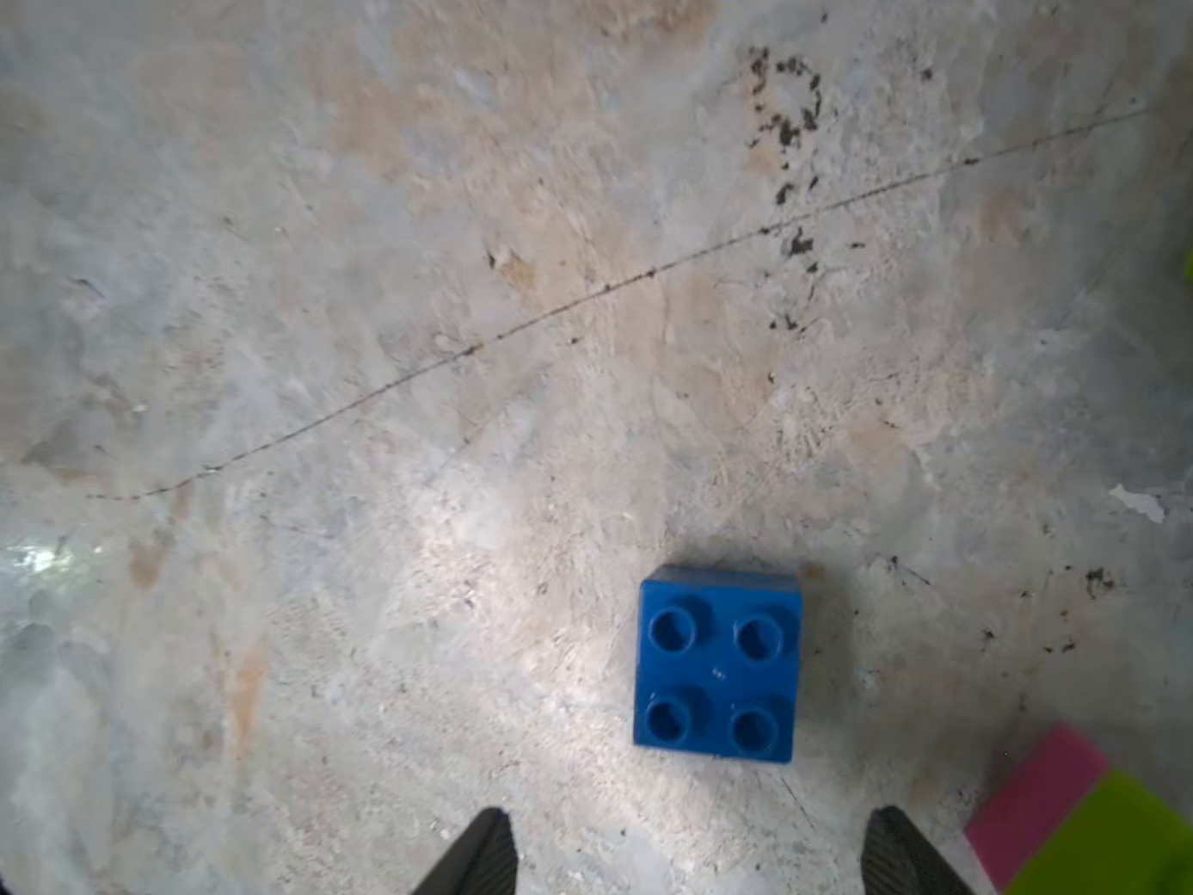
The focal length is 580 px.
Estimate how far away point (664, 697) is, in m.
0.110
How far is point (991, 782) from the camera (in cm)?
12.5
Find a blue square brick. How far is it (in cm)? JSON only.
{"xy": [715, 665], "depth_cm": 11.1}
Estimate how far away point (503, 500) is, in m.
0.136
